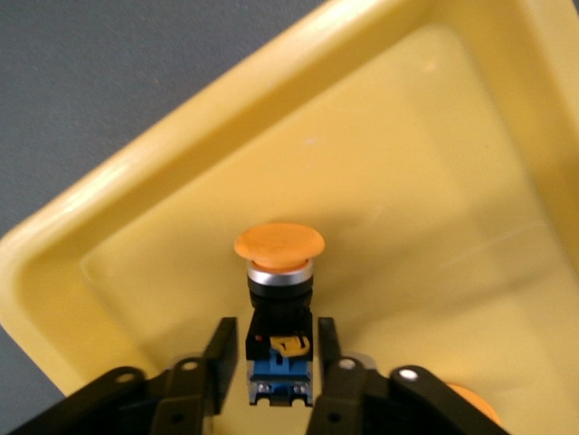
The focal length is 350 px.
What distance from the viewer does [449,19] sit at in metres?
0.14

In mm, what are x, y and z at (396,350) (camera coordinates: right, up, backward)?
(56, -70, -185)

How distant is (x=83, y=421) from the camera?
91 mm

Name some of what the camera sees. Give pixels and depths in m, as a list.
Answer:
- tray floor (407,181): 0.162 m

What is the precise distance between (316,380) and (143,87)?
16.0cm

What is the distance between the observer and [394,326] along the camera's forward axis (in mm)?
182

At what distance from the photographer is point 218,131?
5.42 inches

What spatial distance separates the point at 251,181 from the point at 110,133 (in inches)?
2.77

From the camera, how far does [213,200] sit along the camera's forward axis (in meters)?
0.17

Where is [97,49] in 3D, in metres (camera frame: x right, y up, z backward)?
(-0.087, 0.076, -0.155)

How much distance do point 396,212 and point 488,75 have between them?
0.07 meters

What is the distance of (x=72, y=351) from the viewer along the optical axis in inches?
6.54

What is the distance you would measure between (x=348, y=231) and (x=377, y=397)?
80mm

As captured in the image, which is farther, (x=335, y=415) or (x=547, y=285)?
(x=547, y=285)

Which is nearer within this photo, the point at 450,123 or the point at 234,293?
the point at 450,123

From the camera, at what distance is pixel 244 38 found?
0.497 ft

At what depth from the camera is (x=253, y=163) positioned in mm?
164

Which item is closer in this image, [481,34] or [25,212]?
[481,34]
